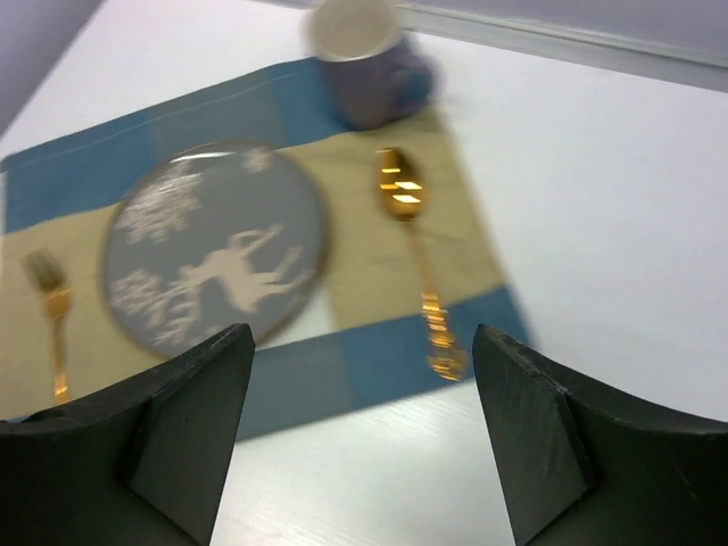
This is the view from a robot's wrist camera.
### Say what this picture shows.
It shows a gripper's view of a table setting with a decorated gray plate, a gold fork and spoon, and a mug on a blue and tan placemat.

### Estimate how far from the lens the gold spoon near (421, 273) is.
Around 37.6 cm.

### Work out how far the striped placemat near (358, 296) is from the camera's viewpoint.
Around 37.7 cm.

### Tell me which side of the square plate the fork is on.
The left side, but the plate is round.

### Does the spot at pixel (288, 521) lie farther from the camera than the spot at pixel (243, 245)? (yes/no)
No.

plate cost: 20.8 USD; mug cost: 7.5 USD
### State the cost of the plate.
20.8 USD

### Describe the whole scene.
A place setting is laid out on a white surface, with a blue and tan placemat under a round gray plate decorated with a pale reindeer and snowflakes. A gold fork lies to the left of the plate, a gold spoon lies to the right, and a mug stands near the top of the mat. Two dark gripper fingers reach in from the bottom of the view.

